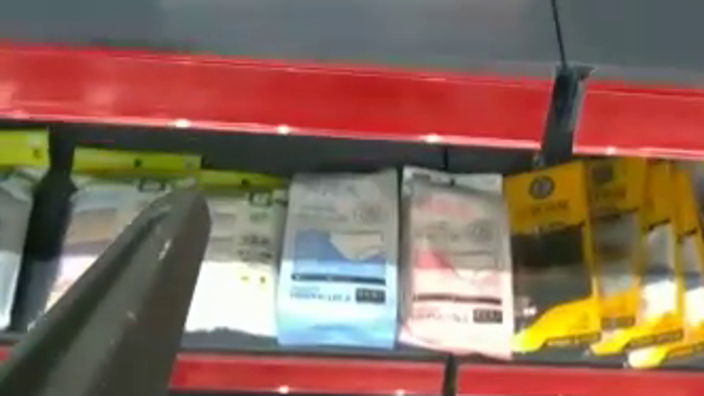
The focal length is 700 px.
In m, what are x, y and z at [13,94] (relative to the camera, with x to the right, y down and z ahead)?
(-0.167, -0.051, 0.365)

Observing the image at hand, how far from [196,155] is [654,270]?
530 millimetres

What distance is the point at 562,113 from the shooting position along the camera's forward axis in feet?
1.182

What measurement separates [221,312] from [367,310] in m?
0.149

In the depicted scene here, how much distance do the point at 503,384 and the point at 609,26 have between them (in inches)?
17.93

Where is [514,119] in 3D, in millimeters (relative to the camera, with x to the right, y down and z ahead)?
(85, -41, 362)

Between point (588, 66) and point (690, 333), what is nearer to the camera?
point (588, 66)

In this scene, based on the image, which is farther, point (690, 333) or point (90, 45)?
point (690, 333)

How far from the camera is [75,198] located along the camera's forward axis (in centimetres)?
78.1

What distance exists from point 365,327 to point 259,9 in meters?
0.392

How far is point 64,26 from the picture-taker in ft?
1.159

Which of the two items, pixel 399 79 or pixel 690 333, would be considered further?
pixel 690 333

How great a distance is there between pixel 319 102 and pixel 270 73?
0.028 metres

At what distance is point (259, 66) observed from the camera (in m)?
0.351

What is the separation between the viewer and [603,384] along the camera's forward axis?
28.49 inches

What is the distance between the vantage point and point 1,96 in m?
0.366

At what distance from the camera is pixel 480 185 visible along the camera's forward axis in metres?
0.792

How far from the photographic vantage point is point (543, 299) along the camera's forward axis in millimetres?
717

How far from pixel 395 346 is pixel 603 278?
233 millimetres

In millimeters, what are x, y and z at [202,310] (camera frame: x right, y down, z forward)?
(-149, 113, 713)

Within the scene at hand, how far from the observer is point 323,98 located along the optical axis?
35.9 centimetres
